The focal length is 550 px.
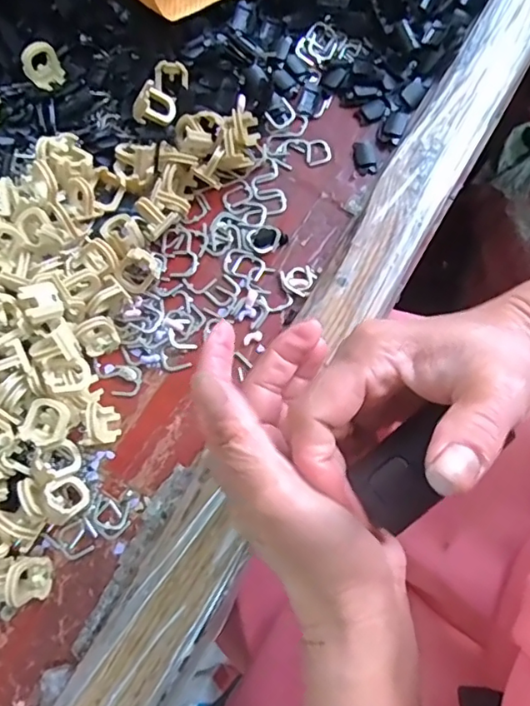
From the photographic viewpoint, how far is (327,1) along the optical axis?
0.382 metres

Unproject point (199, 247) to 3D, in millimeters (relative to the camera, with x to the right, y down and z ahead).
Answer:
(-42, -67, 349)

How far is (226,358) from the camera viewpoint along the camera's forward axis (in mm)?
249

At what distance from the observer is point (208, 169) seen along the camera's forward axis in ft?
1.139

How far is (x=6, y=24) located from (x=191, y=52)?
130 mm

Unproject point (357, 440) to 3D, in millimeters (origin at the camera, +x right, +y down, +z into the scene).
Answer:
(40, 38, 238)

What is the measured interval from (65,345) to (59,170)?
0.373 feet

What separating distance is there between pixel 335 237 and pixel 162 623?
24.3 centimetres

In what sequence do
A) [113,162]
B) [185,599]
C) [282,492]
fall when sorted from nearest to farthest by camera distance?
[282,492]
[185,599]
[113,162]

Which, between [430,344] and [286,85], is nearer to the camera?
[430,344]

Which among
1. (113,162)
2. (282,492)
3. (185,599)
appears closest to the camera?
(282,492)

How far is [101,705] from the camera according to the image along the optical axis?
265 mm

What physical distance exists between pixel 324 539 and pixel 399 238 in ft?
0.677

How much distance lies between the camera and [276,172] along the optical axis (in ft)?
1.194

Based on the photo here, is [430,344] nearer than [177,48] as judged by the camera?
Yes

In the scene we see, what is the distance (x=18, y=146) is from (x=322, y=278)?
0.699 feet

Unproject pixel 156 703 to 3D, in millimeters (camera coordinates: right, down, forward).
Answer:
(-53, 172, 268)

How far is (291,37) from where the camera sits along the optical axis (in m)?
0.381

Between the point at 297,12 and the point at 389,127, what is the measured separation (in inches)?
4.53

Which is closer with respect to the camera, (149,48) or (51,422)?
(51,422)

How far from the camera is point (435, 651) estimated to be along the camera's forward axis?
0.261 meters

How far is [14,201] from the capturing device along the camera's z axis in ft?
1.066

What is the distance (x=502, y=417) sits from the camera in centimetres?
16.9
